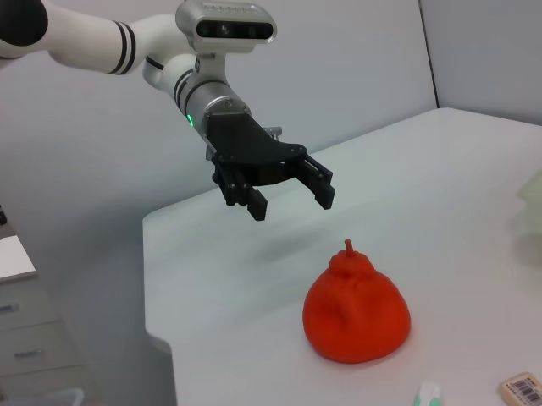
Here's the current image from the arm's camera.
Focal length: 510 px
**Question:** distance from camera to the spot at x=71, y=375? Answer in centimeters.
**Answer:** 138.3 cm

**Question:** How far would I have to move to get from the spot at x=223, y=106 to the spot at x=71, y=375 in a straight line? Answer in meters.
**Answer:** 1.150 m

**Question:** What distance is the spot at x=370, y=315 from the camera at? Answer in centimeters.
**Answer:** 38.6 cm

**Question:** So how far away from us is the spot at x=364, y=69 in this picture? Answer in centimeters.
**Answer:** 92.2 cm

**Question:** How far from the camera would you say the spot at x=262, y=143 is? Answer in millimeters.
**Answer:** 475 mm

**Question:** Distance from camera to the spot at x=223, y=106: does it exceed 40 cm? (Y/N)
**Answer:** Y

